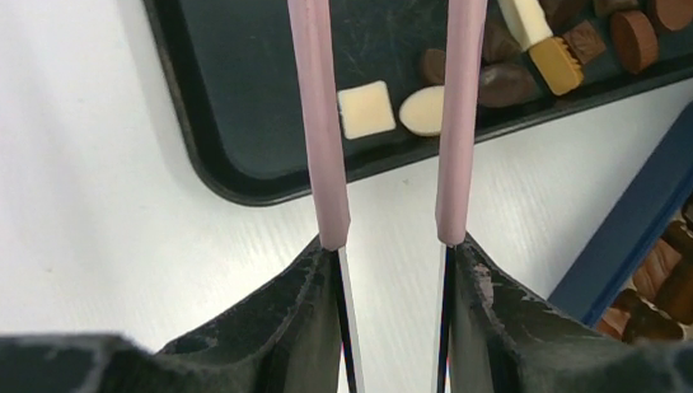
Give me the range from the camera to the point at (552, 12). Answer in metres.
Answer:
Maybe 0.292 metres.
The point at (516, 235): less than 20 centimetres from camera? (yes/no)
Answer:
no
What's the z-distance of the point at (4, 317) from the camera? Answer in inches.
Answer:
12.8 inches, roughly.
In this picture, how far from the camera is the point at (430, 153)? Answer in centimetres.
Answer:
I'd say 29.2 centimetres.
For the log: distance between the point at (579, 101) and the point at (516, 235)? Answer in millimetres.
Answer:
Approximately 85 millimetres.
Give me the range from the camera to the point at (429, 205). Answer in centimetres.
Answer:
Around 31.7 centimetres.
